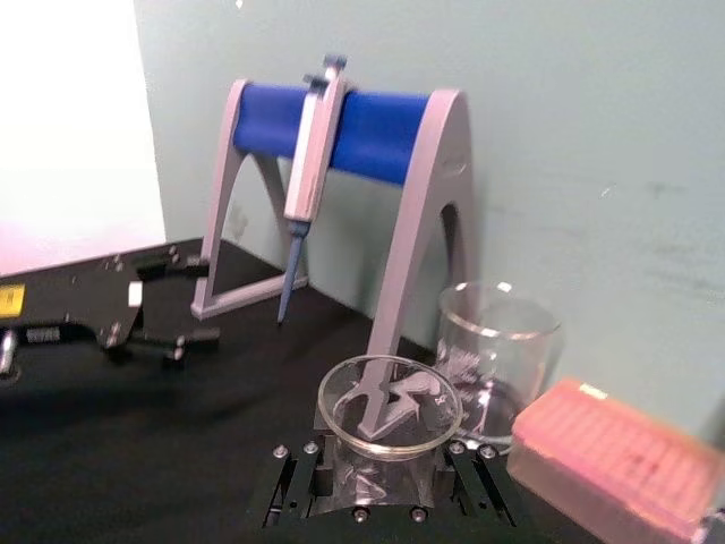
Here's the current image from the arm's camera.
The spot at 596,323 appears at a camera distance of 36 cm.
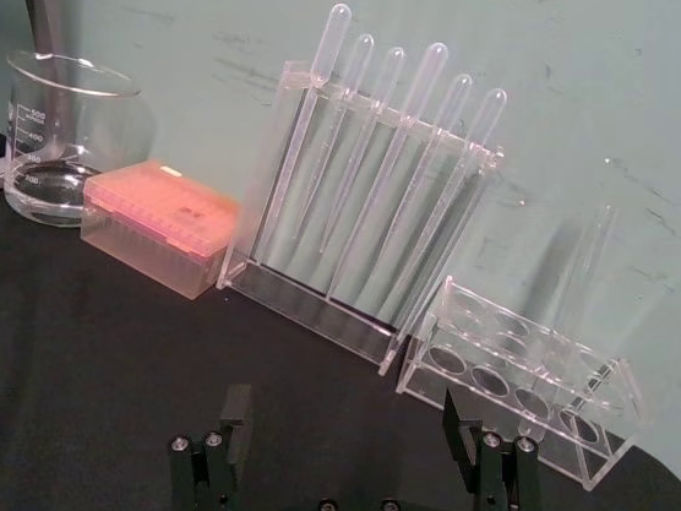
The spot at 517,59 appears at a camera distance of 34 cm.
